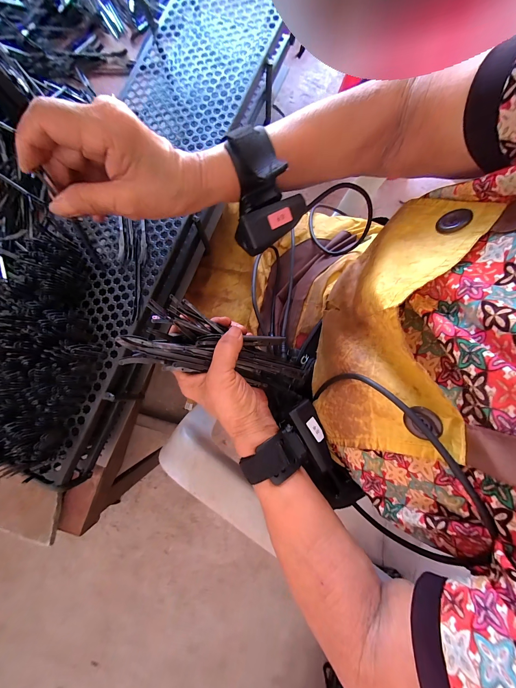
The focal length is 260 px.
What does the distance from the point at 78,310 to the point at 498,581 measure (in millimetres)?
382

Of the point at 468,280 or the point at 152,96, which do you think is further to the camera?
the point at 152,96

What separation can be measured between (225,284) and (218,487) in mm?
294

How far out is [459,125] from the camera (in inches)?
7.46

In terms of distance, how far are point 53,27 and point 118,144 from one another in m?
0.553

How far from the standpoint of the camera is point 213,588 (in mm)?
777

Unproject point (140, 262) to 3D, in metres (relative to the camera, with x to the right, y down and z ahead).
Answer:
(-0.125, -0.086, 0.270)

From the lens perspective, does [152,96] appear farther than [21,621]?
No

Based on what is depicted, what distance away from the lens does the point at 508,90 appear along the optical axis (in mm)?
156

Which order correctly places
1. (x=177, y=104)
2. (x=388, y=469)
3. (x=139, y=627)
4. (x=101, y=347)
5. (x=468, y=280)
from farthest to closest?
(x=139, y=627)
(x=177, y=104)
(x=101, y=347)
(x=388, y=469)
(x=468, y=280)

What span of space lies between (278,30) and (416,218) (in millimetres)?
288

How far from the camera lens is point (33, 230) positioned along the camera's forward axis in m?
0.346

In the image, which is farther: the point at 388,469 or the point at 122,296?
the point at 122,296

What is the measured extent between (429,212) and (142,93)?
344 millimetres

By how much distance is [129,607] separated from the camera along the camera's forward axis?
0.742 m

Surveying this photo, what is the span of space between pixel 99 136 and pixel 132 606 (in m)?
1.101

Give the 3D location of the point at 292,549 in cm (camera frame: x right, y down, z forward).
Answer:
(2.7, 16.4, 20.4)

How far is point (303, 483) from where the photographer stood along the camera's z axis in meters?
0.225

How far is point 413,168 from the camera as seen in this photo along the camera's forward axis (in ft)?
0.778

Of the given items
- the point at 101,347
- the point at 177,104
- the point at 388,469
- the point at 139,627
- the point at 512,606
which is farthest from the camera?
the point at 139,627

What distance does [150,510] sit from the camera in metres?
0.815

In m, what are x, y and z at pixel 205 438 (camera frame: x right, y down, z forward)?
(-0.059, 0.106, 0.286)

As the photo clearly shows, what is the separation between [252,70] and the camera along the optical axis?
0.293m
